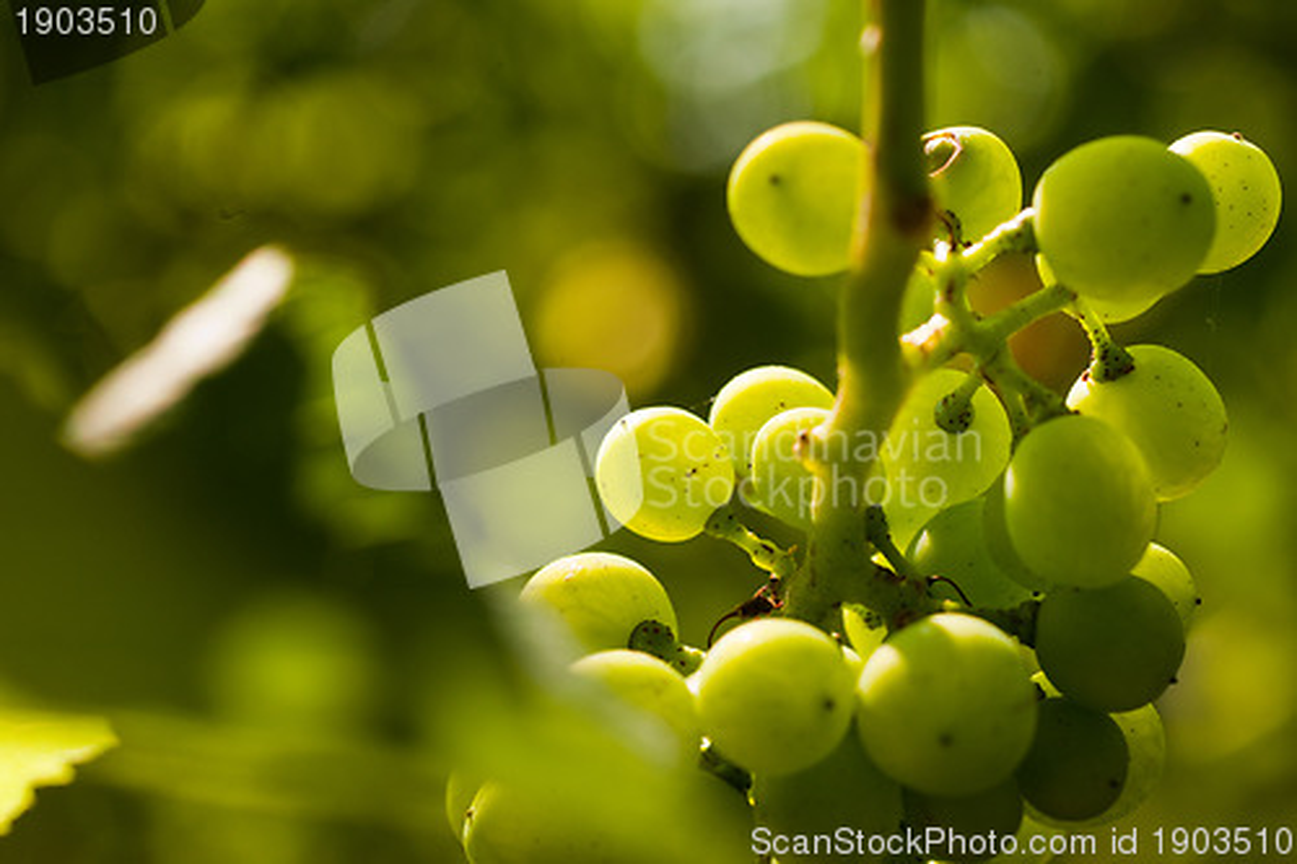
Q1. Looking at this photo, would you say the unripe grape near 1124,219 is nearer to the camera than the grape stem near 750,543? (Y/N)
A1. Y.

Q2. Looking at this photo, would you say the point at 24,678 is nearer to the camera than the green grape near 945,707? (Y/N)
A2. Y.

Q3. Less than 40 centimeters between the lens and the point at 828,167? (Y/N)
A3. Y.

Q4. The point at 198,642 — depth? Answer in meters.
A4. 0.126 meters.

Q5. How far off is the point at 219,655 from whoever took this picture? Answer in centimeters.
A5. 12.6 centimeters.

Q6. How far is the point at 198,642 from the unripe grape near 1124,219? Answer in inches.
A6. 3.3 inches.

